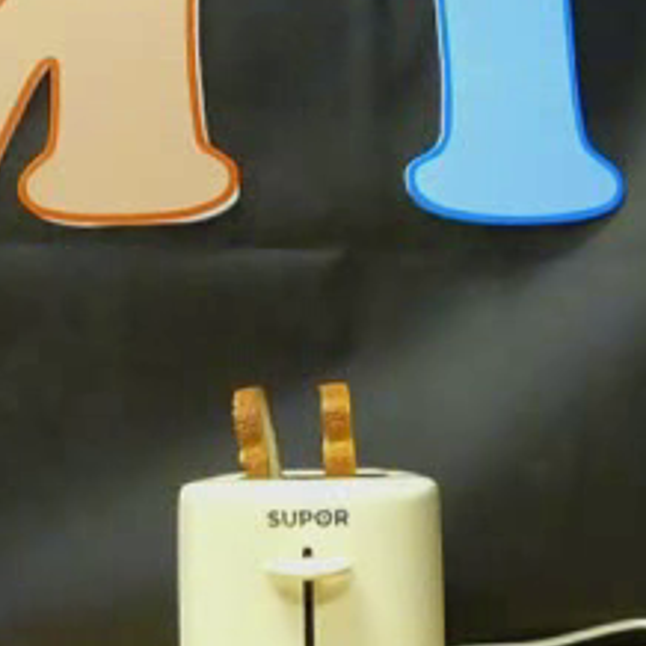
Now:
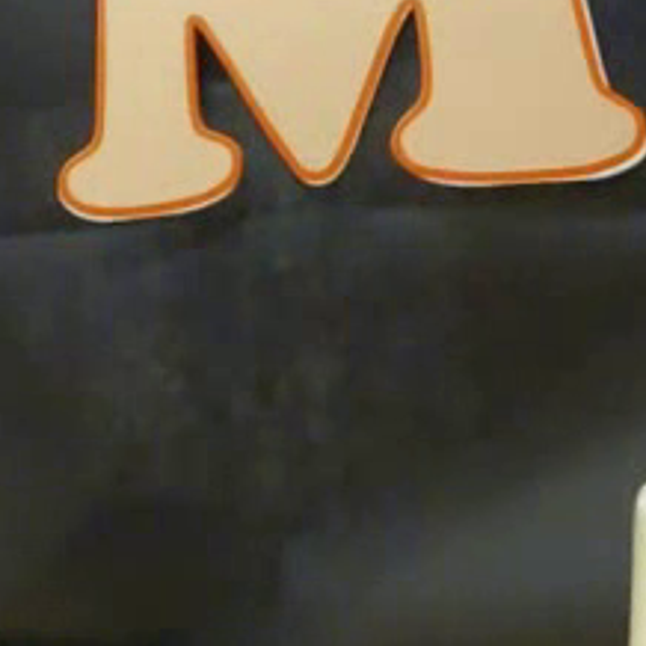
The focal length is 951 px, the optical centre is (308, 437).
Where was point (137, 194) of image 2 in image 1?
out of view
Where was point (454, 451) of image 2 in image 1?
[61, 453]
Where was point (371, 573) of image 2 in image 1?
out of view
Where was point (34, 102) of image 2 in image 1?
out of view
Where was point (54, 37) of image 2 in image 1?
out of view
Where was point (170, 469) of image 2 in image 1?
out of view
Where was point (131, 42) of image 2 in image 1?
out of view
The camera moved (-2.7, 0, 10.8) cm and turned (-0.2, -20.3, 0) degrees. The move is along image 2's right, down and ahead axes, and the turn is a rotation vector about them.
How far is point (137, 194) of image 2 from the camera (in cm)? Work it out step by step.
Match in image 1: out of view, so can't triangulate
Depth ~ 62.5 cm
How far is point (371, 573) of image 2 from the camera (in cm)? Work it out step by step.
Match in image 1: out of view, so can't triangulate
Depth ~ 62.8 cm
